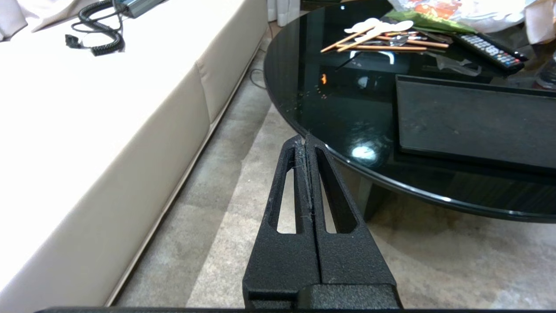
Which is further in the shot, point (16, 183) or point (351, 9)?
point (351, 9)

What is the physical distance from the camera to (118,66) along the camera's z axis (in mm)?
828

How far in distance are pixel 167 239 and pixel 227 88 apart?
0.602 m

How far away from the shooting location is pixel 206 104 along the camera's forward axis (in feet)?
3.278

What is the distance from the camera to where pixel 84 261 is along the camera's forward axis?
0.543 meters

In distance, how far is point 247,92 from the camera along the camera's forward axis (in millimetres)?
1462

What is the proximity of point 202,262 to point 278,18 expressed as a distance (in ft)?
6.495

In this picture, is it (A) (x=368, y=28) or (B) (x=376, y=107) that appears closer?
(B) (x=376, y=107)

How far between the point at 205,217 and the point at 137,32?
26.26 inches

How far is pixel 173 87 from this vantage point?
2.531ft

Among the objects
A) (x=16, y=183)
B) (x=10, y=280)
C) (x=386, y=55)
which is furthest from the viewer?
(x=386, y=55)

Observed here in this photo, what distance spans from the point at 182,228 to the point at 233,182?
0.785 feet

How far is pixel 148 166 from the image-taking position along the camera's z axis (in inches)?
27.38

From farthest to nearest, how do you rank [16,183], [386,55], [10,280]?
[386,55], [16,183], [10,280]

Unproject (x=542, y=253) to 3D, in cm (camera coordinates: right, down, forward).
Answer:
(77.9, 28.7, 84.5)

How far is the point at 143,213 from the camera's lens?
0.699 metres

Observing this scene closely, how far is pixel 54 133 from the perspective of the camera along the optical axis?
2.060 feet

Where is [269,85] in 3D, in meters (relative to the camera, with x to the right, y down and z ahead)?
(-0.021, -0.167, 0.685)

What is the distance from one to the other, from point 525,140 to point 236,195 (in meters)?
0.790

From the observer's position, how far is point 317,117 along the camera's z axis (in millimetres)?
599

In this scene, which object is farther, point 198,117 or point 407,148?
point 198,117

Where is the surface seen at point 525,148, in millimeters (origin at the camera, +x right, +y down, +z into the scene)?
(439, -14, 509)

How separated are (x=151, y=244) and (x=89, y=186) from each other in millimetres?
414
